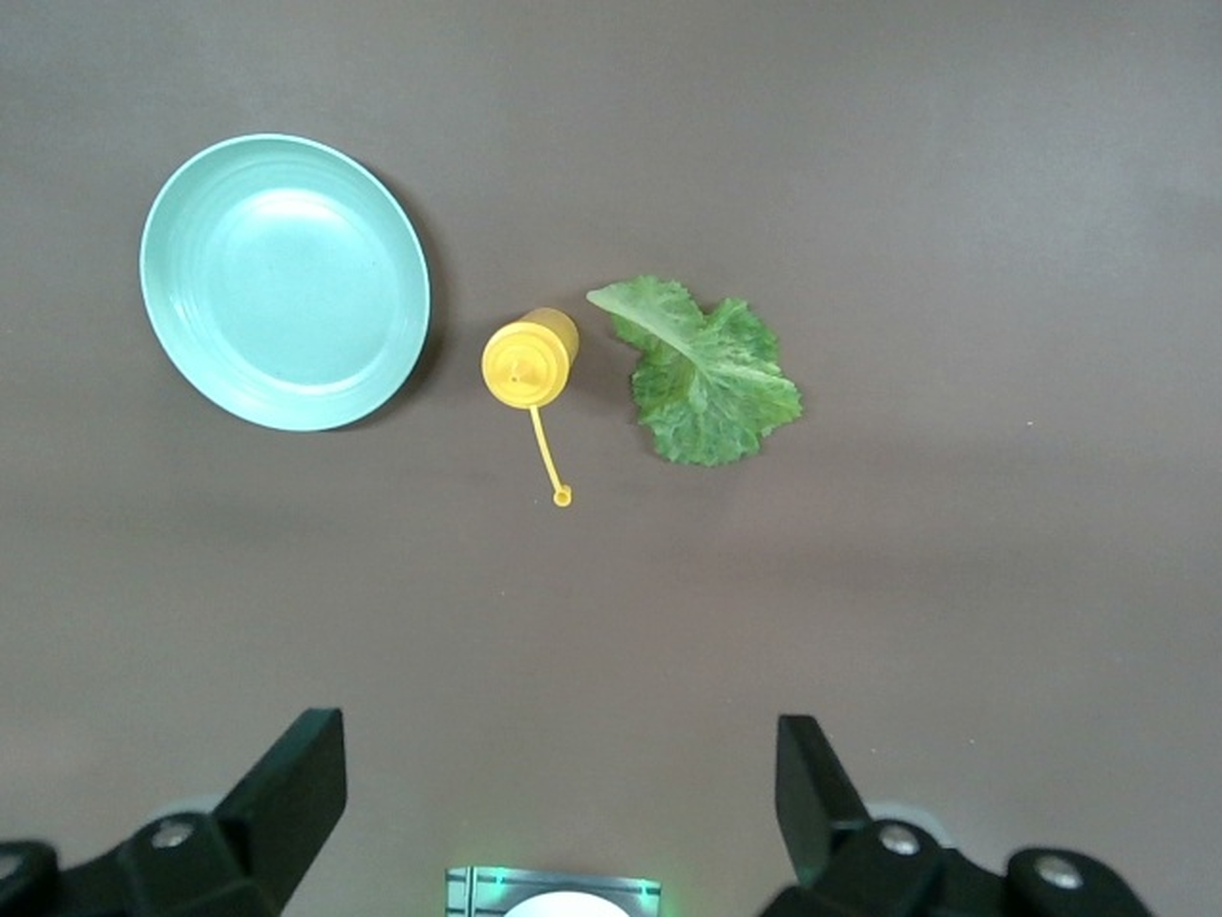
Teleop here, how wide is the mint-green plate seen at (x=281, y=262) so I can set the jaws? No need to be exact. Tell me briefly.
Something like 0.20 m.

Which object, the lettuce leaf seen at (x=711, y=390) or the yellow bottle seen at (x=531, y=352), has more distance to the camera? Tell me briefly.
The more distant is the lettuce leaf.

